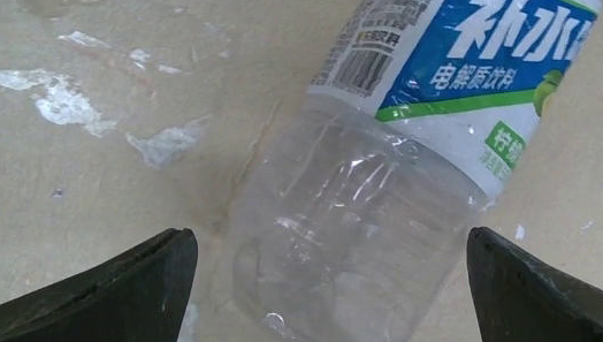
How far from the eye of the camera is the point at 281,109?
0.638 feet

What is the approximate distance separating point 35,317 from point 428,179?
3.85 inches

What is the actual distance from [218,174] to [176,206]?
20mm

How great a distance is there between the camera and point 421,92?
0.129 meters

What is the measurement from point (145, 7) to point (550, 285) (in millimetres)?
159

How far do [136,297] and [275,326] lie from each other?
0.346ft

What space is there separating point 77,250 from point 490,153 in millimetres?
150

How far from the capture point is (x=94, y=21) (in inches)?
7.08

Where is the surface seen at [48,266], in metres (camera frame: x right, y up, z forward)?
(-0.091, -0.035, 0.191)

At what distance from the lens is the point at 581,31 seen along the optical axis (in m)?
0.142

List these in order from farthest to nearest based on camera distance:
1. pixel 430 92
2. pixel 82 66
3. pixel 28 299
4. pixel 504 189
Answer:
pixel 504 189, pixel 82 66, pixel 430 92, pixel 28 299

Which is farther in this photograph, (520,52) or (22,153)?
(22,153)

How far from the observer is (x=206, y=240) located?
0.198m

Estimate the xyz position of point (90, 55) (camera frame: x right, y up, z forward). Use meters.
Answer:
(-0.074, 0.041, 0.181)

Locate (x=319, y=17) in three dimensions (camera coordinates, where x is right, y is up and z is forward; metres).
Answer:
(0.007, 0.059, 0.191)

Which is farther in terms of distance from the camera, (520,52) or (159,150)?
(159,150)

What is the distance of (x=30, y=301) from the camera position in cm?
9.4

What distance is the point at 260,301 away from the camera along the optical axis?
0.203 meters

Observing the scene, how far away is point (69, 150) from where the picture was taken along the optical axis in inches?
7.30

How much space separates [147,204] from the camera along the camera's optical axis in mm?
192

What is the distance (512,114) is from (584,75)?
0.342 feet

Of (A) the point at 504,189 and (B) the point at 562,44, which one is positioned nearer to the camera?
(B) the point at 562,44

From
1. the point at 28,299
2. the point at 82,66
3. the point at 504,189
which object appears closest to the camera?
the point at 28,299
